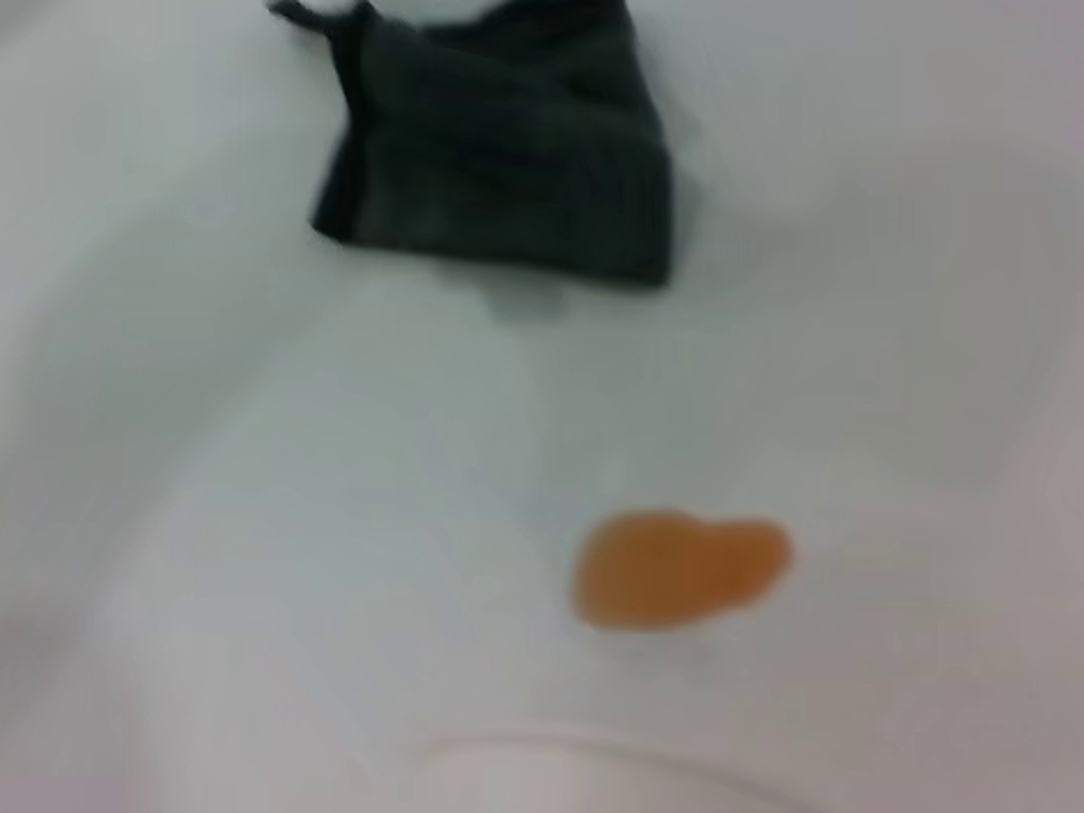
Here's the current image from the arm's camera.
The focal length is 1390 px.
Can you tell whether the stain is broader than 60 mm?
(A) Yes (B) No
B

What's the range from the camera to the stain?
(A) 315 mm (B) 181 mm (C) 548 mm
A

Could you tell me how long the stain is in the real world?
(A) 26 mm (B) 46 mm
B

